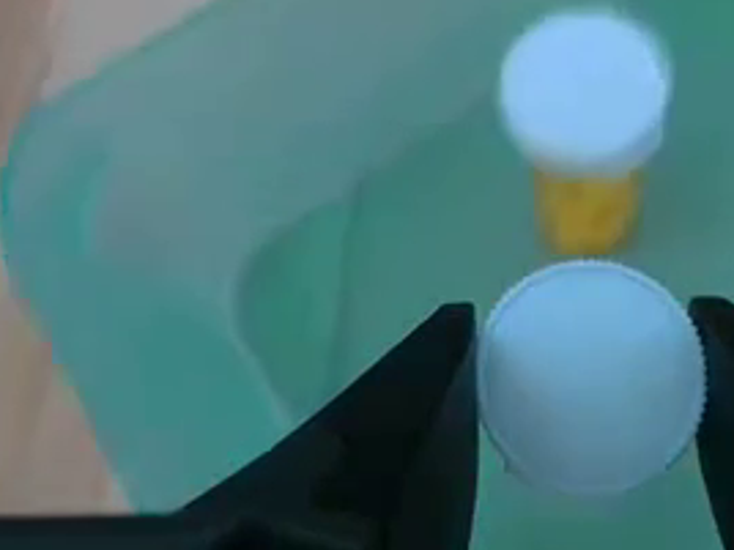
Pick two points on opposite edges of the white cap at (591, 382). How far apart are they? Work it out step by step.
True span ≈ 2.6 cm
Edge pixels: (591, 261), (591, 493)
Apparent span = 493 − 261 = 232 px
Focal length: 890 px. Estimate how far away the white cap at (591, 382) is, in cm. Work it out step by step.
Distance = focal length × true span ÷ apparent span = 890 × 2.6 ÷ 232 = 10.0 cm
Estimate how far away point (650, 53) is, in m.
0.14
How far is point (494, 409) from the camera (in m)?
0.10
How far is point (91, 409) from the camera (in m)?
0.19
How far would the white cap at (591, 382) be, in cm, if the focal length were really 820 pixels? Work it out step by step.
Distance = focal length × true span ÷ apparent span = 820 × 2.6 ÷ 232 = 9.2 cm
